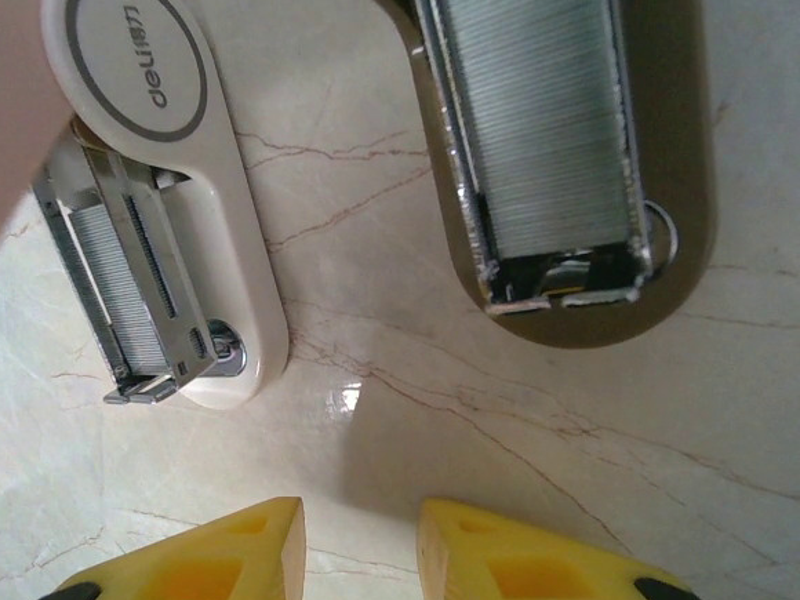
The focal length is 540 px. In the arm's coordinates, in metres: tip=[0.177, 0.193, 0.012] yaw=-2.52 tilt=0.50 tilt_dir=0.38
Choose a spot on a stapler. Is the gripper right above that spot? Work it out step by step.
Stapler: pixel (142, 192)
Going straight down, the gripper lands at: (373, 509)
Offset right in the picture ≈ -0.027 m
Offset up in the picture ≈ 0.056 m
Picture right, in the arm's axes = (cos(yaw), sin(yaw)) = (cos(-2.52), sin(-2.52)) = (-0.813, -0.582)
Picture up, in the arm's axes = (-sin(yaw), cos(yaw)) = (0.582, -0.813)
Move = offset right × picture right + offset up × picture up = -0.027 × (-0.813, -0.582) + 0.056 × (0.582, -0.813) = (0.055, -0.030) m
Goal = tip + move = (0.177, 0.193) + (0.055, -0.030) = (0.232, 0.163) m
Length of the move = √(0.055² + (-0.030)²) = 0.063 m
Lined up (within 0.02 m)? 0.063 ≥ 0.02, so no
